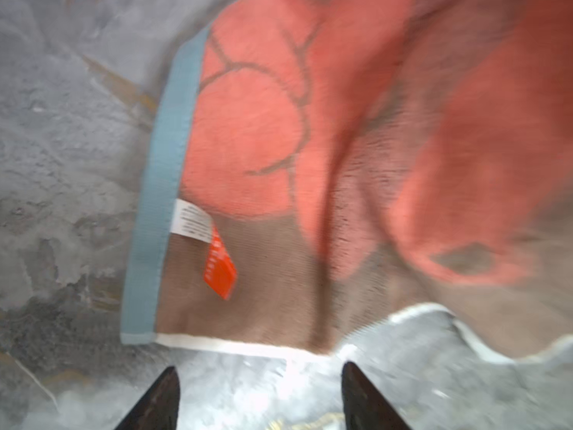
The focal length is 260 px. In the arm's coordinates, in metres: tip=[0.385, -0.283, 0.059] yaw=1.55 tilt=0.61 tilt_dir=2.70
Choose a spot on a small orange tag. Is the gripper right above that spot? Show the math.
Small orange tag: pixel (220, 274)
Spot straight below the gripper: (235, 342)
Gap right in the image ≈ -0.009 m
Gap up in the image ≈ 0.034 m
Image right, in the arm's axes = (cos(yaw), sin(yaw)) = (cos(1.55), sin(1.55)) = (0.021, 1.000)
Image up, in the arm's axes = (-sin(yaw), cos(yaw)) = (-1.000, 0.021)
Move = gap right × image right + gap up × image up = -0.009 × (0.021, 1.000) + 0.034 × (-1.000, 0.021) = (-0.034, -0.008) m
New position = tip + move = (0.385, -0.283) + (-0.034, -0.008) = (0.351, -0.291) m
Length of the move = √((-0.034)² + (-0.008)²) = 0.035 m
Lined up (within 0.02 m)? 0.035 ≥ 0.02, so no
